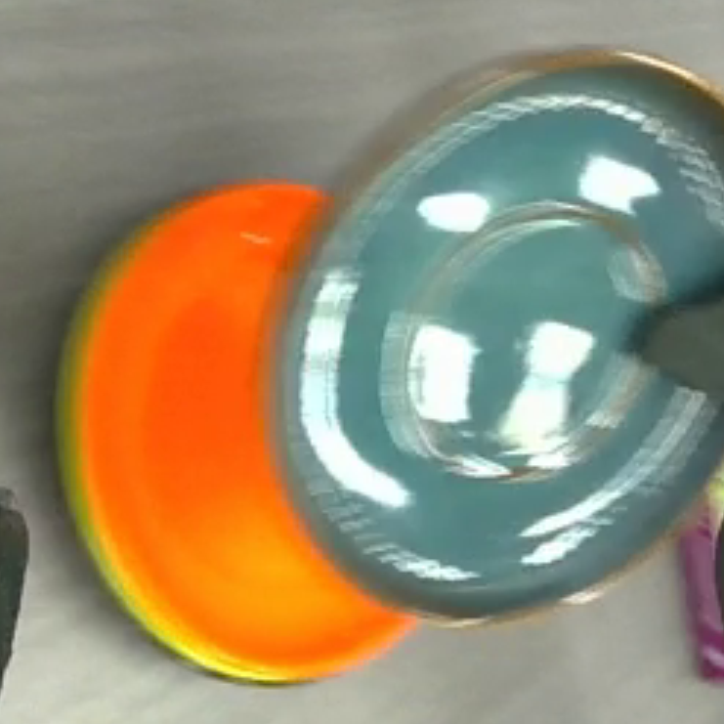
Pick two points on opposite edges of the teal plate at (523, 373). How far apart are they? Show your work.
Real size ≈ 13.0 cm
Edges: (458, 616), (579, 54)
Apparent size = √((579 - 458)² + (616 - 54)²) = 575 px
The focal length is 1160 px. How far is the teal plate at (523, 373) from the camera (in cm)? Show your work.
Distance = focal length · real size / apparent size = 1160 · 13.0 / 575 = 26.2 cm
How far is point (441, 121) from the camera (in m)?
0.226
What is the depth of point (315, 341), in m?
0.237
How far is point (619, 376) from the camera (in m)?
0.279
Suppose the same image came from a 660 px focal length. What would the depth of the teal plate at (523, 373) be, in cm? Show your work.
Distance = focal length · real size / apparent size = 660 · 13.0 / 575 = 14.9 cm
